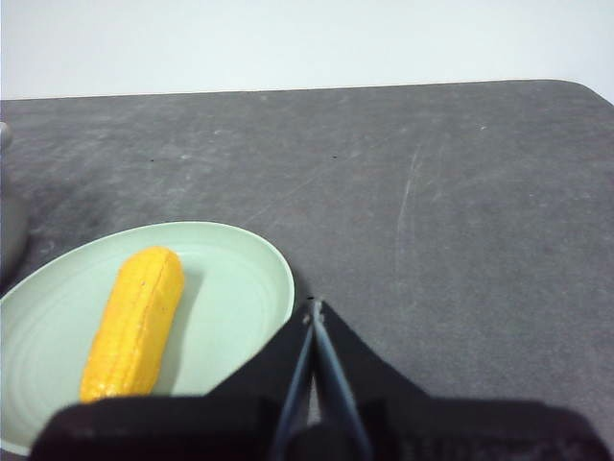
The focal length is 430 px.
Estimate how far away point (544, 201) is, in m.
0.40
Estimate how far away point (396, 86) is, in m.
0.73
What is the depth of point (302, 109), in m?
0.67
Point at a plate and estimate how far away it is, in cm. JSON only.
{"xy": [241, 289], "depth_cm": 31.9}
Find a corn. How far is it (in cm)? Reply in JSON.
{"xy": [135, 322], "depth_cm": 24.9}
